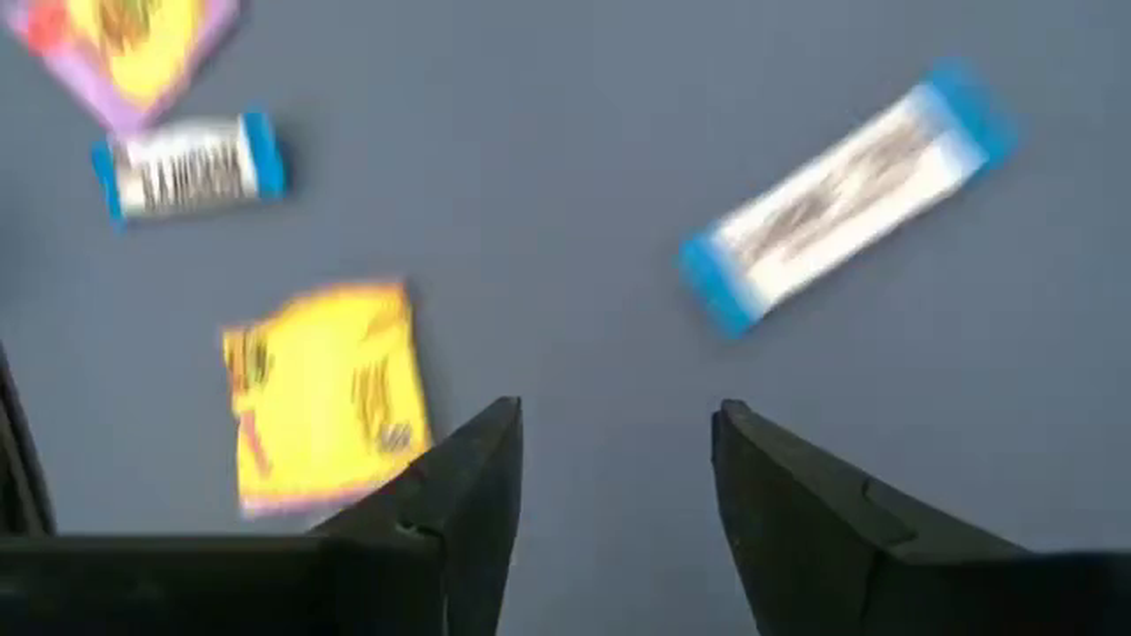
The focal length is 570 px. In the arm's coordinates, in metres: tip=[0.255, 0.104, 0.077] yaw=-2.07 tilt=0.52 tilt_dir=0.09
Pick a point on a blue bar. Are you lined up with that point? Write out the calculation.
Blue bar: pixel (849, 177)
Where the gripper would land: (675, 394)
Error right in the image ≈ 0.052 m
Error up in the image ≈ 0.064 m
Image right, in the arm's axes = (cos(yaw), sin(yaw)) = (cos(-2.07), sin(-2.07)) = (-0.479, -0.878)
Image up, in the arm's axes = (-sin(yaw), cos(yaw)) = (0.878, -0.479)
Move = error right * image right + error up * image up = 0.052 * (-0.479, -0.878) + 0.064 * (0.878, -0.479) = (0.031, -0.076) m
New position = tip + move = (0.255, 0.104) + (0.031, -0.076) = (0.286, 0.028) m
Distance to move = sqrt(0.031^2 + (-0.076)^2) = 0.082 m
Lined up (within 0.02 m)? 0.082 >= 0.02, so no
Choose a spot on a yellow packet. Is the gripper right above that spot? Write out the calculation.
Yellow packet: pixel (327, 398)
Where the gripper would land: (675, 394)
Error right in the image ≈ -0.120 m
Error up in the image ≈ -0.004 m
Image right, in the arm's axes = (cos(yaw), sin(yaw)) = (cos(-2.07), sin(-2.07)) = (-0.479, -0.878)
Image up, in the arm's axes = (-sin(yaw), cos(yaw)) = (0.878, -0.479)
Move = error right * image right + error up * image up = -0.120 * (-0.479, -0.878) + (-0.004) * (0.878, -0.479) = (0.054, 0.107) m
New position = tip + move = (0.255, 0.104) + (0.054, 0.107) = (0.309, 0.211) m
Distance to move = sqrt(0.054^2 + 0.107^2) = 0.120 m
Lined up (within 0.02 m)? 0.120 >= 0.02, so no
